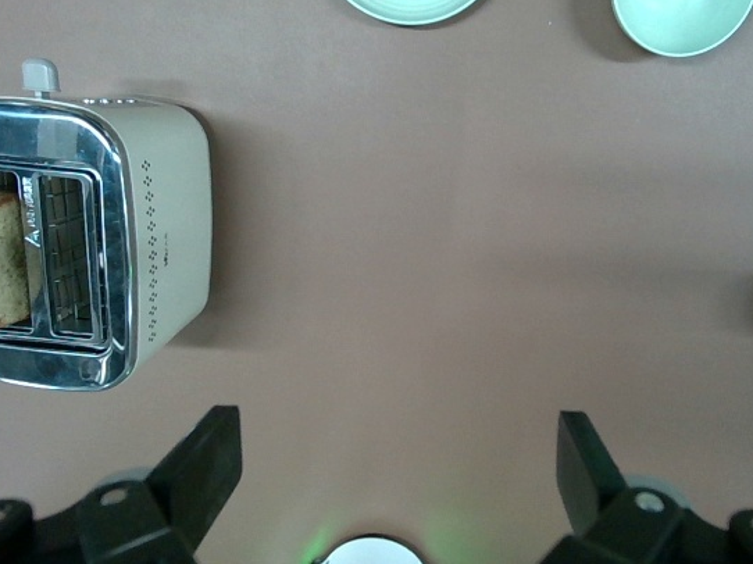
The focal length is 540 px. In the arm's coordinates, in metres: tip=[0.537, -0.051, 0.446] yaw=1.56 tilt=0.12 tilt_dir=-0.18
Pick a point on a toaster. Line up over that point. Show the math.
Toaster: at (110, 174)
Spot straight below the gripper: (432, 208)
Gap right in the picture: about -0.248 m
Gap up in the picture: about 0.061 m
Picture right, in the arm's axes = (cos(yaw), sin(yaw)) = (cos(1.56), sin(1.56)) = (0.011, 1.000)
Picture up, in the arm's axes = (-sin(yaw), cos(yaw)) = (-1.000, 0.011)
Move = gap right * picture right + gap up * picture up = -0.248 * (0.011, 1.000) + 0.061 * (-1.000, 0.011) = (-0.064, -0.247) m
Target = tip + move = (0.537, -0.051) + (-0.064, -0.247) = (0.473, -0.298) m
Length of the move = sqrt((-0.064)^2 + (-0.247)^2) = 0.255 m
Already lined up (within 0.02 m)? 0.255 >= 0.02, so no
